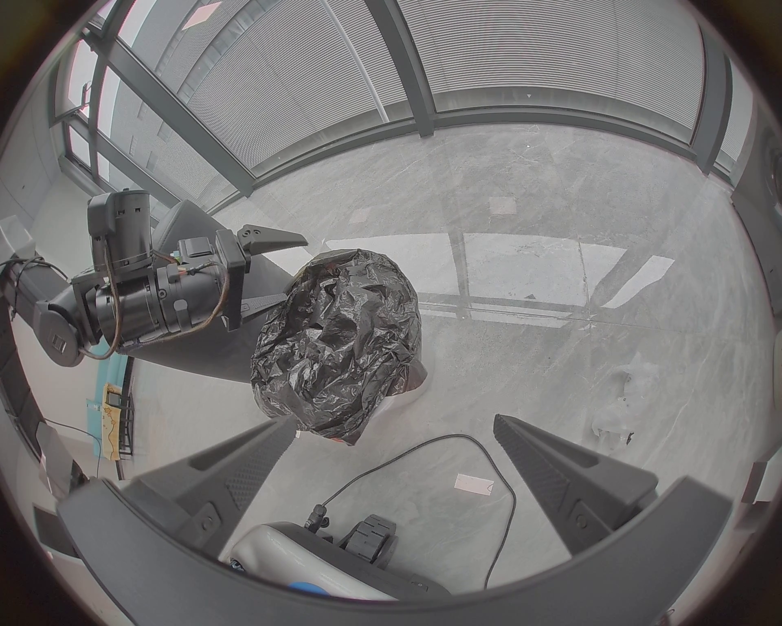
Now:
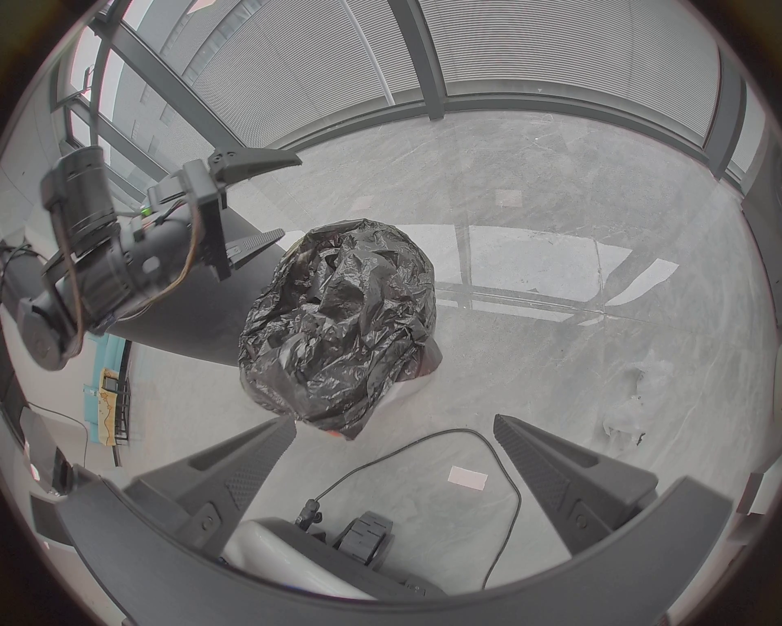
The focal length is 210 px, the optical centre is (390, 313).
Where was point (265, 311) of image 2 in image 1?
[273, 336]
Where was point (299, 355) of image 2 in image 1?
[305, 377]
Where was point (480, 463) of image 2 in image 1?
[476, 466]
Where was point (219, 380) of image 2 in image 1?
[227, 395]
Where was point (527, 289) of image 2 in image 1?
[515, 301]
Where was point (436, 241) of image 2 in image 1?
[428, 259]
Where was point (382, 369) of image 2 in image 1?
[374, 386]
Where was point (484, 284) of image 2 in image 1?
[477, 294]
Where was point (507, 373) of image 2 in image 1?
[497, 381]
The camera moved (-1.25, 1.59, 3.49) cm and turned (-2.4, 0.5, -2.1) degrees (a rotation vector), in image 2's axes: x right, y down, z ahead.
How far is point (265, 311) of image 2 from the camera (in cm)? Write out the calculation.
Same point in image 1: (273, 336)
Lens distortion: too large to triangulate
Depth by eye ~ 25.1 cm
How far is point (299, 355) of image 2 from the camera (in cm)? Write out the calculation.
Same point in image 1: (305, 377)
Lens distortion: small
With the camera's turn undone = (305, 377) rotated by (2.4, -0.5, 2.1) degrees = (302, 365)
Disparity in y = 365 - 355 = 10 px
Pixels from centre = 365 - 313 = 52 px
Depth = (focal length * move down - pixels from centre * move ahead) / disparity = (210 * 1.59 - 52 * 3.49) / 10 = (333.9 - 181.48) / 10 = 152.42 / 10 = 15.2 cm
